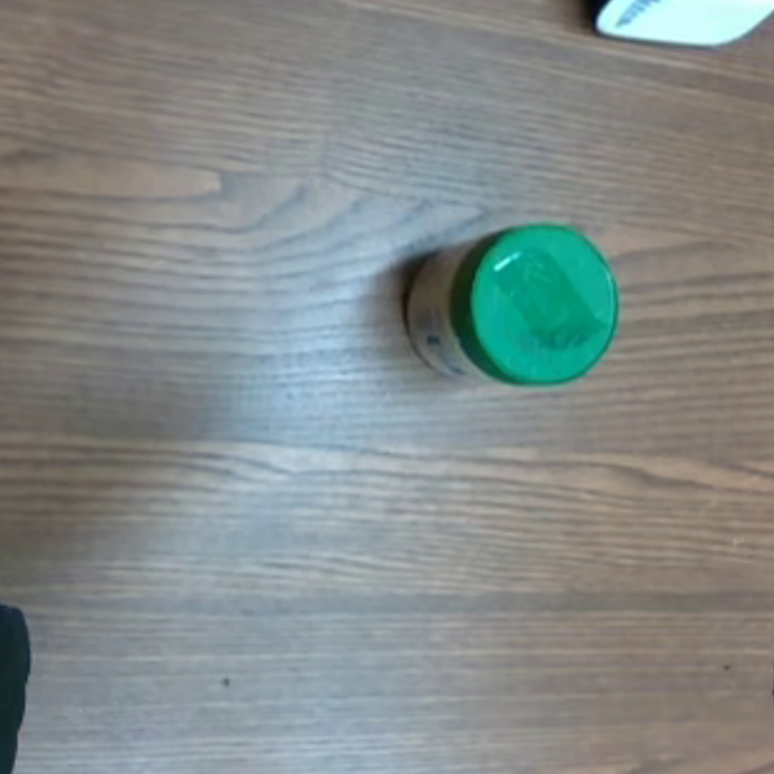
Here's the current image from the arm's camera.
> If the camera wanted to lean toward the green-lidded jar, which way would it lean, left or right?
right
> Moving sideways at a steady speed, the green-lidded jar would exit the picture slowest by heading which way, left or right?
left
